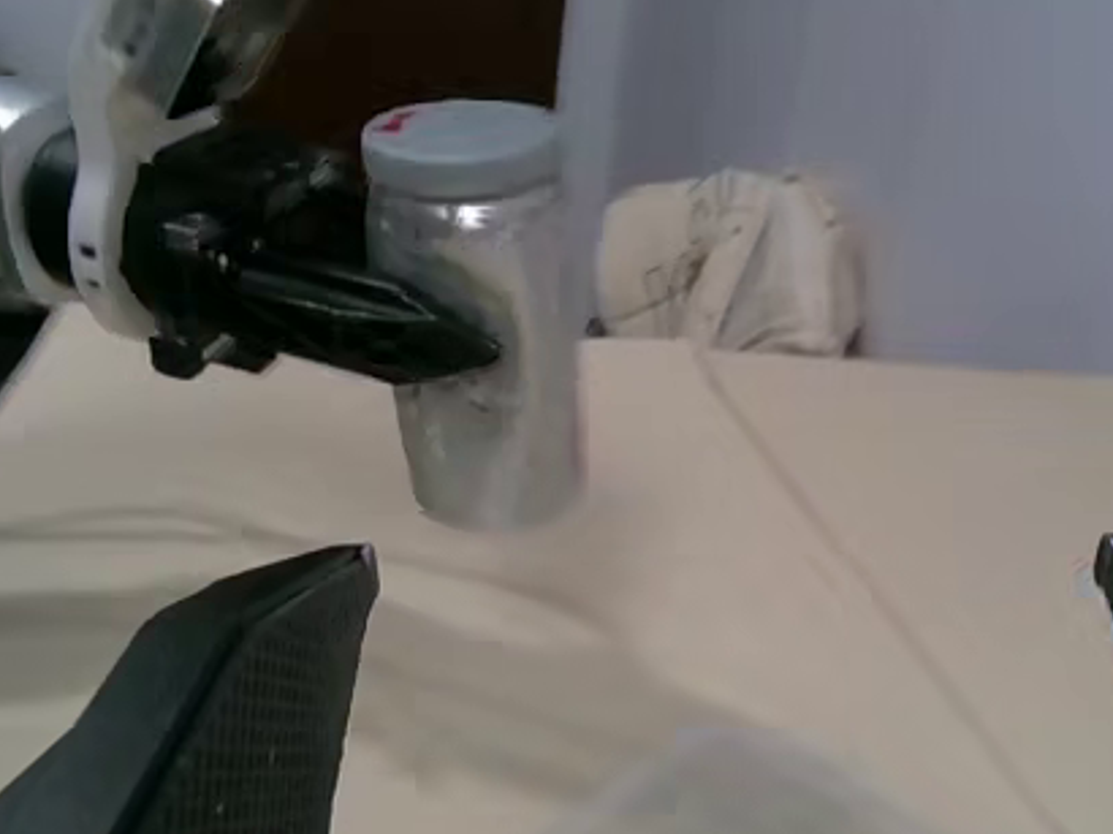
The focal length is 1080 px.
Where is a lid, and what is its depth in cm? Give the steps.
Location: (454, 150)
Edge pixels: (362, 150), (557, 150)
Apparent size = 557 - 362 = 195 px
True size ≈ 5.2 cm
Distance = focal length * true size / apparent size = 1080 * 5.2 / 195 = 28.8 cm
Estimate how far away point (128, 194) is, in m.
0.289
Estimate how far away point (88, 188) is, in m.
0.285
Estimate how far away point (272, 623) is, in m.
0.079
